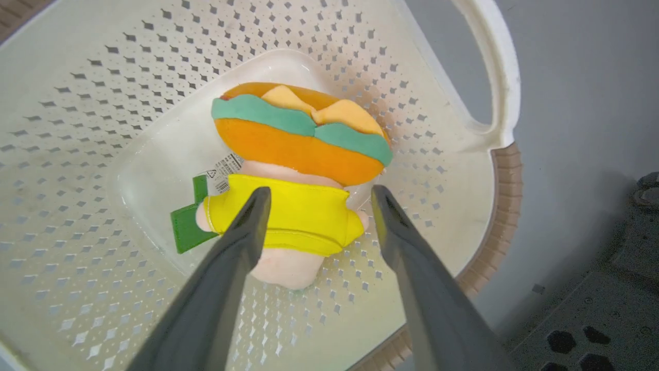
In the depth comparison of the yellow plush near (298, 221) and the point at (562, 208), the closer one is the yellow plush near (298, 221).
In the depth comparison of the point at (431, 224) and the point at (151, 168), the closer one is the point at (431, 224).
In the depth comparison of the orange burger plush near (294, 149) and the point at (539, 39), the closer one is the orange burger plush near (294, 149).
